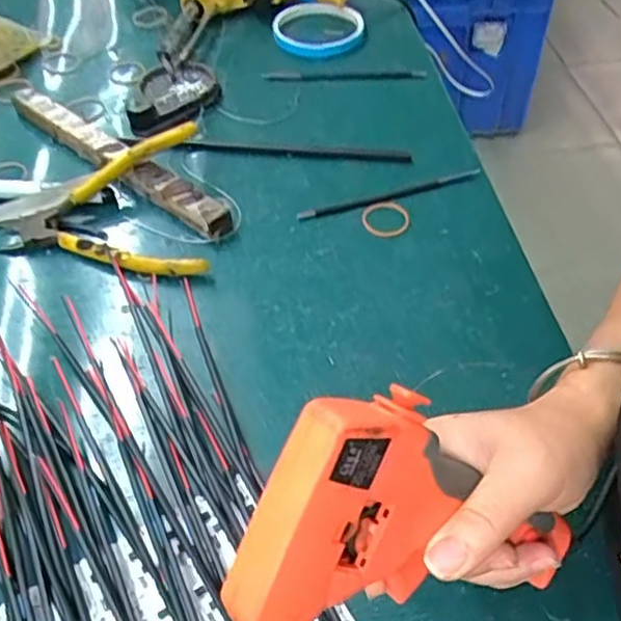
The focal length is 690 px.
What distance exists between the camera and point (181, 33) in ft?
2.21

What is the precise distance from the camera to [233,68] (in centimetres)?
65.9

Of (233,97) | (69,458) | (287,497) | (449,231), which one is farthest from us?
(233,97)

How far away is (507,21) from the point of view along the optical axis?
1.71m

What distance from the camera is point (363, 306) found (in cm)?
45.8

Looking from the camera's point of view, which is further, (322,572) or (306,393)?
(306,393)

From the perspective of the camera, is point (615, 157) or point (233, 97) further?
point (615, 157)

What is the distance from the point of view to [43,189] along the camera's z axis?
522mm

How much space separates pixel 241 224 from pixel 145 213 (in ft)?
0.23

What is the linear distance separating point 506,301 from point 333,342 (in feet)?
0.39

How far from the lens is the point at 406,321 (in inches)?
17.55

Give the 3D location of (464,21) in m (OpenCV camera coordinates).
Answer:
(0.358, -0.659, 1.656)

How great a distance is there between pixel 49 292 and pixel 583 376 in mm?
341

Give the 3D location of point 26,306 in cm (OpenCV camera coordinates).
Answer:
(-17.6, -0.1, 45.2)

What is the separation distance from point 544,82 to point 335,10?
5.262ft

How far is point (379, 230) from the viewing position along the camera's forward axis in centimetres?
50.5

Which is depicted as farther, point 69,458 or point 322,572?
point 69,458

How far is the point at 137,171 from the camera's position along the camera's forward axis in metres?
0.53

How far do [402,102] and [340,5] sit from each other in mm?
170

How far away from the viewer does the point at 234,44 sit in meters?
0.68

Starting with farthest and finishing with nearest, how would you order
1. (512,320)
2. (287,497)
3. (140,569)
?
(512,320) > (140,569) > (287,497)

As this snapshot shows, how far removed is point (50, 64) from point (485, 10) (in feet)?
4.29

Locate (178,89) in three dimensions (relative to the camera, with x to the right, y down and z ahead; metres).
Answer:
(-0.110, -0.184, 0.623)
